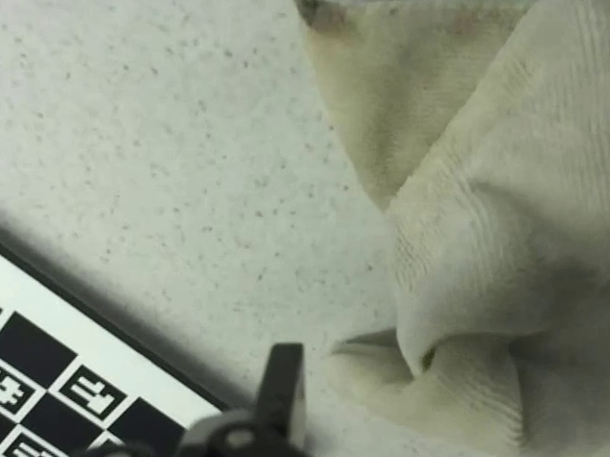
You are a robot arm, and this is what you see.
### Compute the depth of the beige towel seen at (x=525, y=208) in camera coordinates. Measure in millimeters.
198

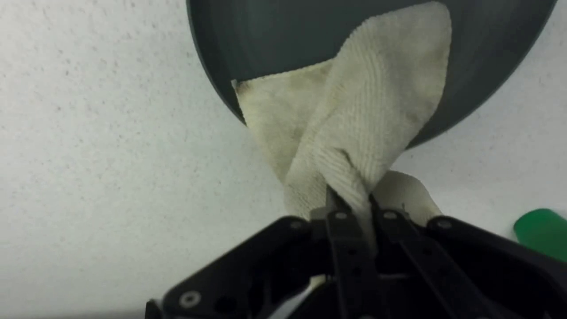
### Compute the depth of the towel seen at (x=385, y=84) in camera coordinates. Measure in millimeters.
154

